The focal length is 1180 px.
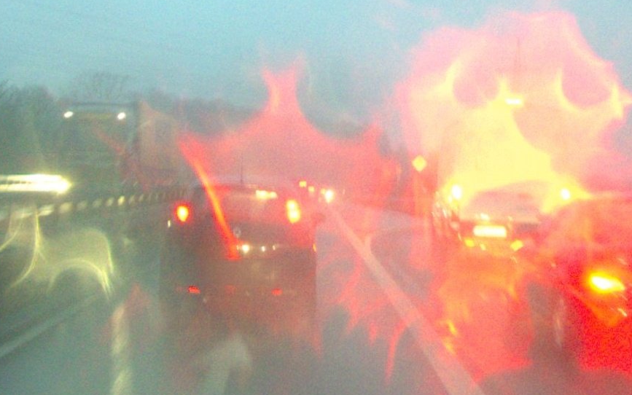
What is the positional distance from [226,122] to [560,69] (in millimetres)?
9234

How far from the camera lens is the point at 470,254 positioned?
18.9m

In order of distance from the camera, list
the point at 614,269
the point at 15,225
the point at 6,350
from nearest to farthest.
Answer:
1. the point at 614,269
2. the point at 6,350
3. the point at 15,225

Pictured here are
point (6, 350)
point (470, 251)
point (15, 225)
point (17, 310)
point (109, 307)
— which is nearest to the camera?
point (6, 350)

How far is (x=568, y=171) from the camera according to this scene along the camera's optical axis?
1898 centimetres

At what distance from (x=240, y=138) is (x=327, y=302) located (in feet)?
5.54

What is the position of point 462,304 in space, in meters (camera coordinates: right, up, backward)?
(2.36, -1.65, -19.04)

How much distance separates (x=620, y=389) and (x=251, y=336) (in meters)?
3.56

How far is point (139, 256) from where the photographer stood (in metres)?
11.1

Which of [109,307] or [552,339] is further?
[109,307]

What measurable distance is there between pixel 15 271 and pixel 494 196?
8550 mm

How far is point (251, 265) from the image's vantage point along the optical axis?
36.3ft

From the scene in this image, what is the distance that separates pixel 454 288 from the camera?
1902 centimetres

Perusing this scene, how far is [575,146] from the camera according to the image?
1898 centimetres

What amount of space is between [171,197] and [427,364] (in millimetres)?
3065

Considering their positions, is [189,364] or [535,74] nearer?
[189,364]

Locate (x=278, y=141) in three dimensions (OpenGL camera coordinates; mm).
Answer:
(-357, 506, -11056)

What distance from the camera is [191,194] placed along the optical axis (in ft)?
36.6

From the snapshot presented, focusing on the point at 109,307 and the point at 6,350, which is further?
the point at 109,307

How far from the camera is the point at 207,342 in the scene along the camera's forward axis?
436 inches

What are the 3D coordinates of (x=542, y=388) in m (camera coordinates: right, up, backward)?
(1.66, -1.33, -8.66)

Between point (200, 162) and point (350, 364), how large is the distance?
9.38 ft

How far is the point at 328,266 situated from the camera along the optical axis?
1112 cm
